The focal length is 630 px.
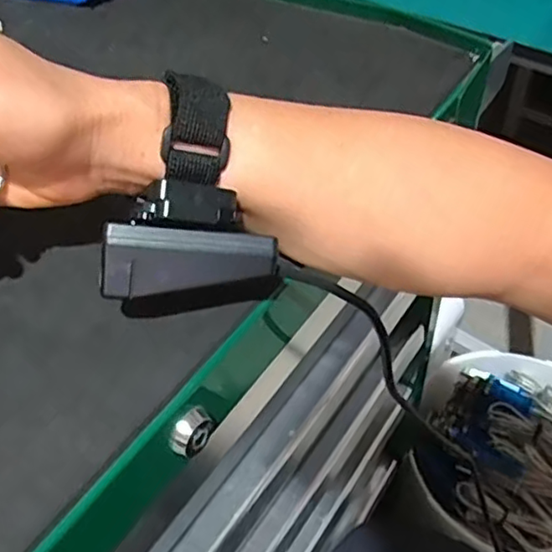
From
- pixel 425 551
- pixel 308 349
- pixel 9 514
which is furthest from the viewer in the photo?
pixel 425 551

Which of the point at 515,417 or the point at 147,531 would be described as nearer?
the point at 147,531

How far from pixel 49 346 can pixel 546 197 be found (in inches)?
9.02

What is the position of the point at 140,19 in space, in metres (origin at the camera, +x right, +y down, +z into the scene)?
(-0.117, -0.221, 0.524)

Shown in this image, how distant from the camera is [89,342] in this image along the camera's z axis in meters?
0.271

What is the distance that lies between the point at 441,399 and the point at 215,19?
65.1 centimetres

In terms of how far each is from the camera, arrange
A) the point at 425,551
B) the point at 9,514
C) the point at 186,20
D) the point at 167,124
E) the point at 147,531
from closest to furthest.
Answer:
1. the point at 9,514
2. the point at 167,124
3. the point at 147,531
4. the point at 186,20
5. the point at 425,551

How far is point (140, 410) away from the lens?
249 millimetres

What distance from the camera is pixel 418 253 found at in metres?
0.281

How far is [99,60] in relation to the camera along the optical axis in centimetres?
50.6

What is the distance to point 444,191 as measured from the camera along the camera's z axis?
27.5cm

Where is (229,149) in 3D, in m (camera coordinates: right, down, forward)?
(-0.020, -0.053, 0.257)

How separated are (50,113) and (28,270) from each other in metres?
0.113

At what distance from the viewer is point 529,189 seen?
0.924 feet

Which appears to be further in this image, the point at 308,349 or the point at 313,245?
the point at 308,349

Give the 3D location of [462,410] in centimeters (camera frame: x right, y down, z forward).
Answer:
(25.7, 18.3, 88.5)

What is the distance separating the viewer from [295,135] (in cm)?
26.3

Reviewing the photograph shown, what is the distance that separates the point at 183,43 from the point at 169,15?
4.4 cm

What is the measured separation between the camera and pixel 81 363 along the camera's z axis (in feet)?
0.862

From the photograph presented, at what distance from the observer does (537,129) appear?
1.807m

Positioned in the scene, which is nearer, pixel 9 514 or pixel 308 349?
pixel 9 514

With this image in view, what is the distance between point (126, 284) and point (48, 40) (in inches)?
14.43

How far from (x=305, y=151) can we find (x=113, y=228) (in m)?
0.086
